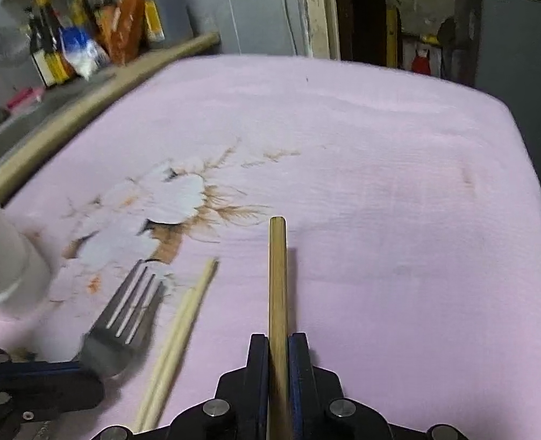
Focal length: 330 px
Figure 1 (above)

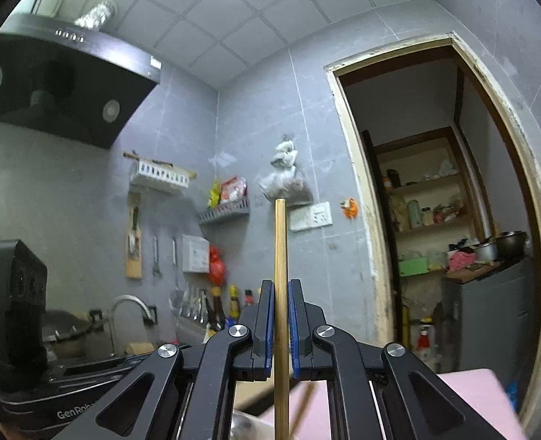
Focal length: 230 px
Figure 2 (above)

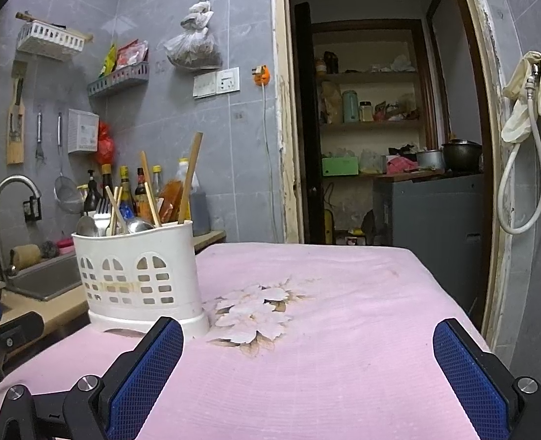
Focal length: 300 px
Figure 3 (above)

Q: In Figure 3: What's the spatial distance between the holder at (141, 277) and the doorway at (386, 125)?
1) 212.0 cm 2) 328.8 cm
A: 1)
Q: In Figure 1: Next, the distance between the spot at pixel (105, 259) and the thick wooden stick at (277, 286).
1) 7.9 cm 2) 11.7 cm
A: 2)
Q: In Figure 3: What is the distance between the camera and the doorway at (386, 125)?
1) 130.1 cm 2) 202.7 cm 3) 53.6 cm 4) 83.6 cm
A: 2)
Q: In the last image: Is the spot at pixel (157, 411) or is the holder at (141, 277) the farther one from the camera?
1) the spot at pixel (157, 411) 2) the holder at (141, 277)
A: 2)
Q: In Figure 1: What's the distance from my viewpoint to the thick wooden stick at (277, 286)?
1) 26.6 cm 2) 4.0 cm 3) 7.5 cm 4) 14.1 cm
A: 4)
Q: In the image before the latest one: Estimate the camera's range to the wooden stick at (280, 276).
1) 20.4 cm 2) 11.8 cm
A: 2)
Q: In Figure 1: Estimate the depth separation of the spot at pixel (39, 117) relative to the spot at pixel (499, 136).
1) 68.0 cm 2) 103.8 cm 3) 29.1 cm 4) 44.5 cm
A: 4)
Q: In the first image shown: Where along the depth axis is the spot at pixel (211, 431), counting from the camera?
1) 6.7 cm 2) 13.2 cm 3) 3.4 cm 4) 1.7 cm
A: 1)
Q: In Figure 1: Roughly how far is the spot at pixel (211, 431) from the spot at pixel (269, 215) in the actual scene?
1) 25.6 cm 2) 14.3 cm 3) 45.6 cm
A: 2)
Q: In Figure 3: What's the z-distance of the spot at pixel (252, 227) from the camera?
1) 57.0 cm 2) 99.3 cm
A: 2)
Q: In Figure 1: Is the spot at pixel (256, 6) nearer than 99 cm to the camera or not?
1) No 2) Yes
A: 2)
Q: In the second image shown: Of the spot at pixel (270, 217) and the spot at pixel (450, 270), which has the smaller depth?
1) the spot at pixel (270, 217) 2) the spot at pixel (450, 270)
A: 1)
